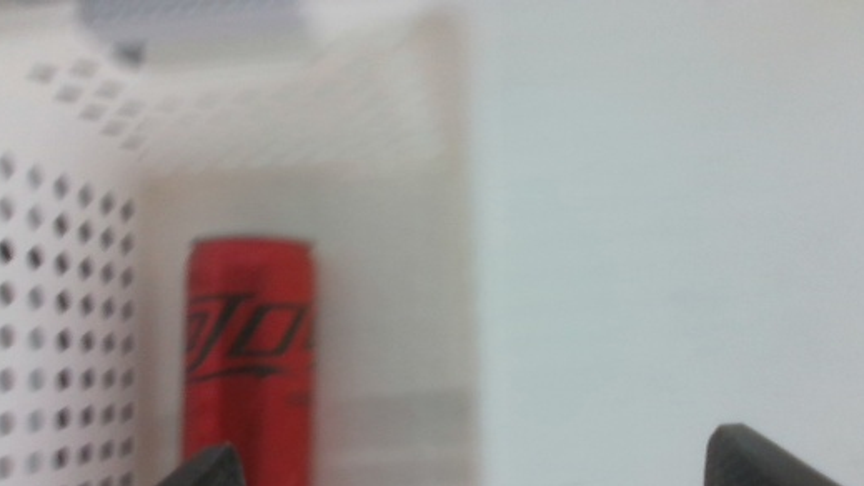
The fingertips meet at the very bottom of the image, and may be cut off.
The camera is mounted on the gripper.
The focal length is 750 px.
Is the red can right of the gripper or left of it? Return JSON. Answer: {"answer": "left"}
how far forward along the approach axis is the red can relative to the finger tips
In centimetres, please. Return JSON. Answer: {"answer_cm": 17.3}
